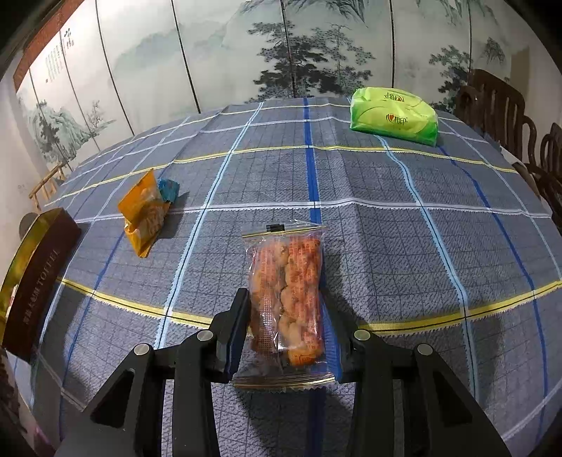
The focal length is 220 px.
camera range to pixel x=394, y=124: 24 cm
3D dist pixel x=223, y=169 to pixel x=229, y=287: 16 cm
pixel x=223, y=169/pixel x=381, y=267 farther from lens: pixel x=223, y=169
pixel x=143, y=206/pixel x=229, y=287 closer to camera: pixel x=229, y=287
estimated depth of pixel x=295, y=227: 14 cm
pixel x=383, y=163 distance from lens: 22 cm
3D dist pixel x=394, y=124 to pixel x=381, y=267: 22 cm
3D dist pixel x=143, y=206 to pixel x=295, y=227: 14 cm
